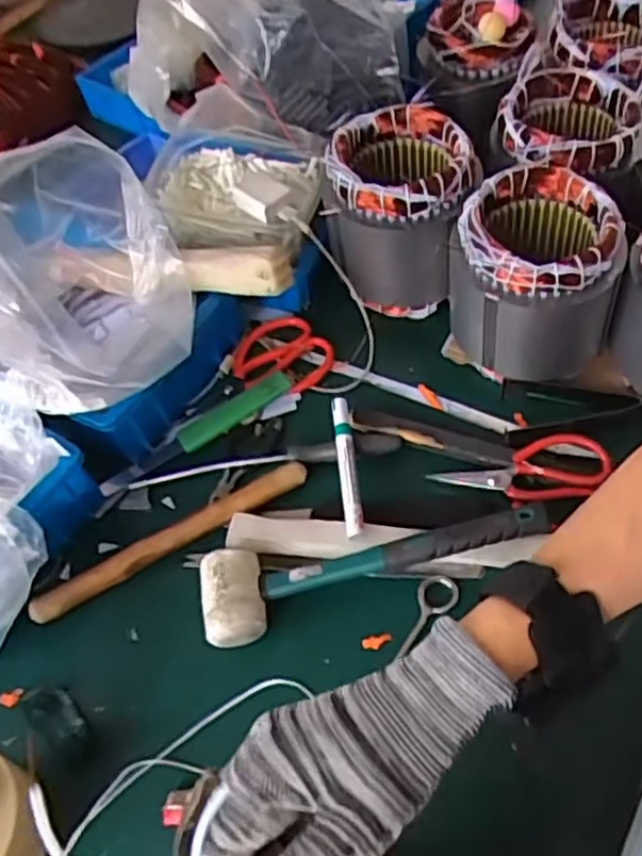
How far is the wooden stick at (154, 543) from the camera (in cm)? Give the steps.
Edges: (29, 616), (306, 466)
Physical size: about 27.6 cm
Size in the image = sqrt((306 - 29)^2 + (616 - 466)^2) = 315 px
Focal length: about 750 px
Depth = focal length * physical size / size in the image = 750 * 27.6 / 315 = 65.7 cm
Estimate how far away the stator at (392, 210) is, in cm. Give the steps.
Edges: (401, 103), (401, 317)
Physical size: about 22.0 cm
Size in the image = 317 - 103 = 214 px
Depth = focal length * physical size / size in the image = 750 * 22.0 / 214 = 77.1 cm
